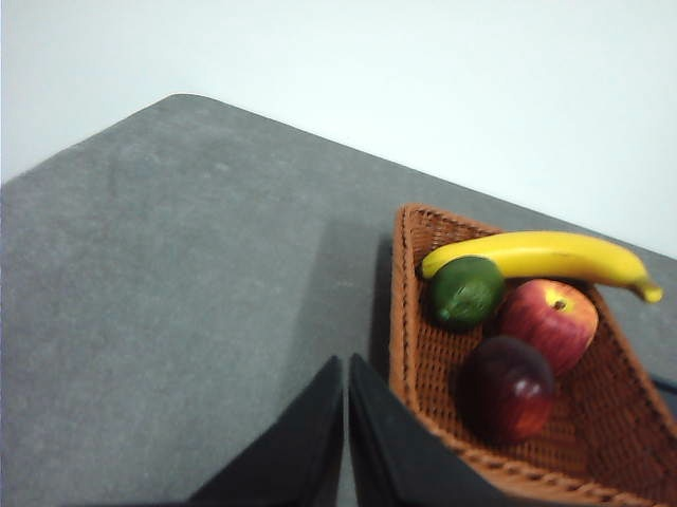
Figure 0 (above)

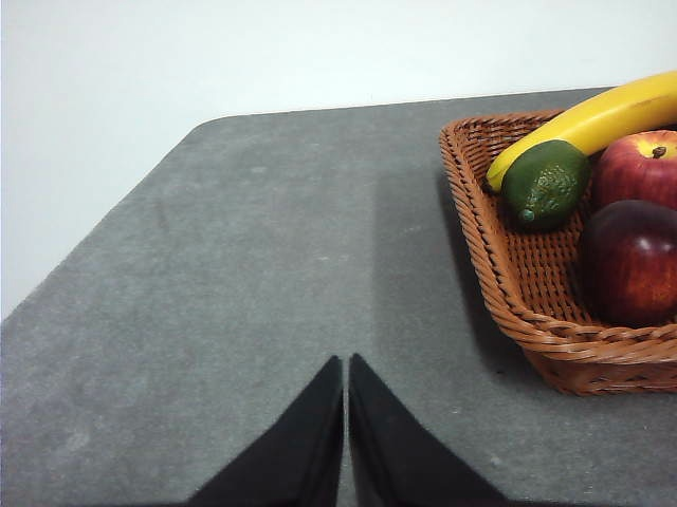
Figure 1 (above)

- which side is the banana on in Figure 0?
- Right
